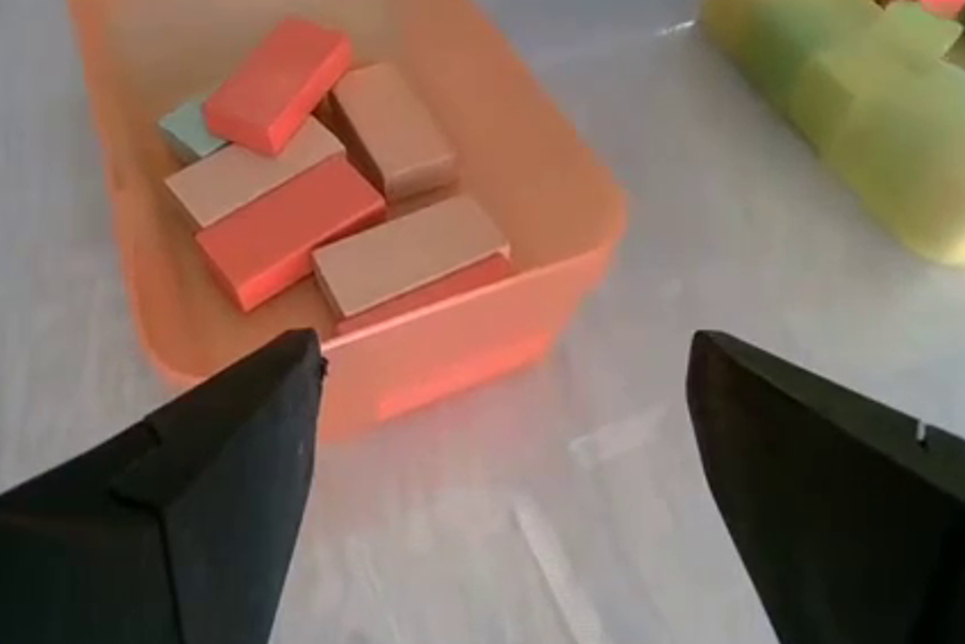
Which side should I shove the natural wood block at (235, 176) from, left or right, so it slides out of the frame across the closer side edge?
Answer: right
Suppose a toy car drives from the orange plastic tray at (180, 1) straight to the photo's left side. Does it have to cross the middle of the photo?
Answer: no
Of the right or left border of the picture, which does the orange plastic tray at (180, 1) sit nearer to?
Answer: left
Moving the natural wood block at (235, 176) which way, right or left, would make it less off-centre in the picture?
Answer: right
